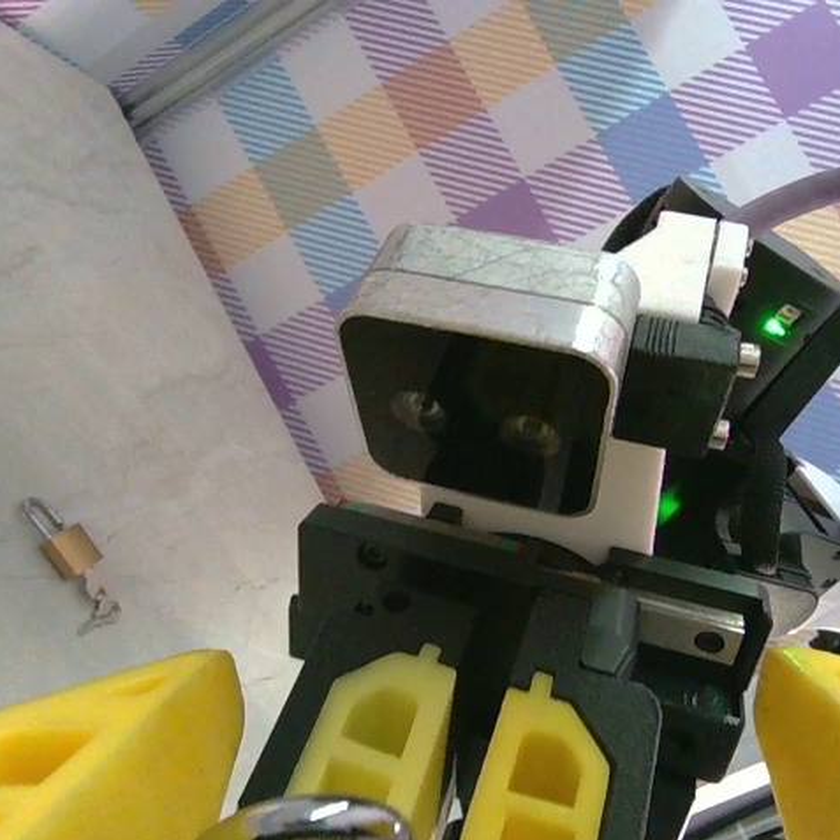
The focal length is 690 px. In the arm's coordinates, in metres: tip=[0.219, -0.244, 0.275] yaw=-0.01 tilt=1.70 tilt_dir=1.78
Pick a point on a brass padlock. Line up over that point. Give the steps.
Brass padlock: pixel (69, 546)
Going straight down, the gripper lands: left of the image
Gap right in the image ≈ -0.045 m (measured parallel to the ground, though from here the point appears right of the landing spot)
Gap up in the image ≈ 0.260 m
Image right, in the arm's axes = (cos(yaw), sin(yaw)) = (cos(-0.01), sin(-0.01)) = (1.000, -0.010)
Image up, in the arm's axes = (-sin(yaw), cos(yaw)) = (0.010, 1.000)
Move = gap right · image right + gap up · image up = -0.045 · (1.000, -0.010) + 0.260 · (0.010, 1.000) = (-0.042, 0.260) m
Goal = tip + move = (0.219, -0.244) + (-0.042, 0.260) = (0.177, 0.016) m
Distance to move = √((-0.042)² + 0.260²) = 0.263 m
Lined up to begin with (within 0.02 m)? 0.263 ≥ 0.02, so no
